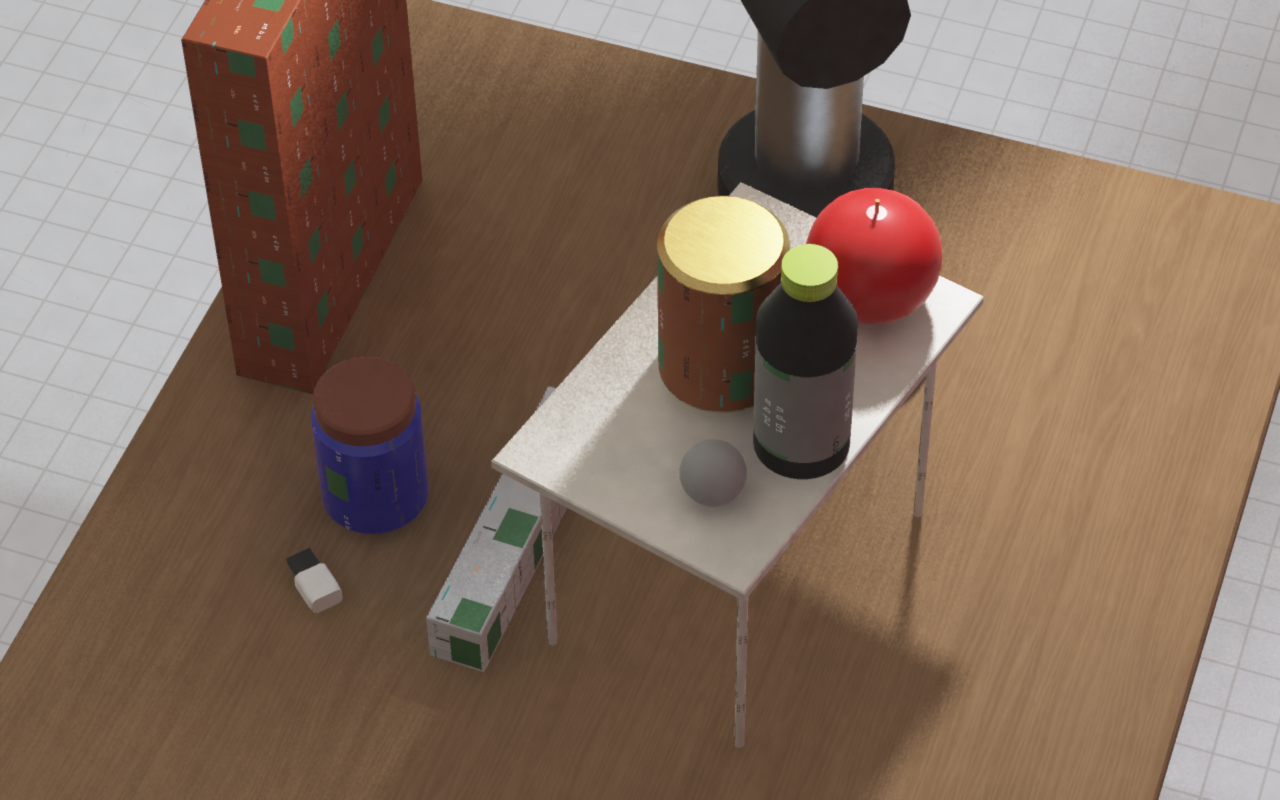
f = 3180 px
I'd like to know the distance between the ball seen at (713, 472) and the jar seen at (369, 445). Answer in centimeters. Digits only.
28
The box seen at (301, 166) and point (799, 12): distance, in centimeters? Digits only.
33
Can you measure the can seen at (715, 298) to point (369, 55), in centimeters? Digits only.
40
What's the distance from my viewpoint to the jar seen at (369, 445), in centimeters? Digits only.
195
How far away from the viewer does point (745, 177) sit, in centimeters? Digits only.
217
